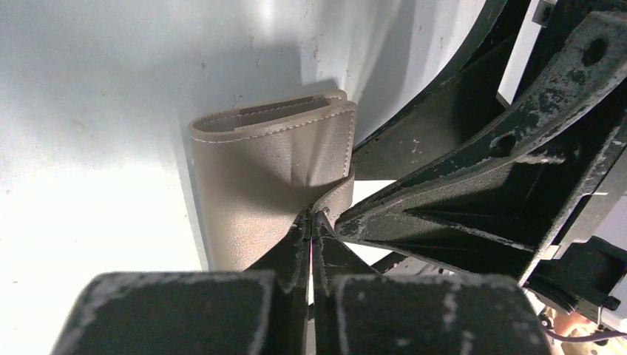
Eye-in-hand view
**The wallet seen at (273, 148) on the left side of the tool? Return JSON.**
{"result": true}

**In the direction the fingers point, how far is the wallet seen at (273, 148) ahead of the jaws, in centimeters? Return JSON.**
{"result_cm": 0.6}

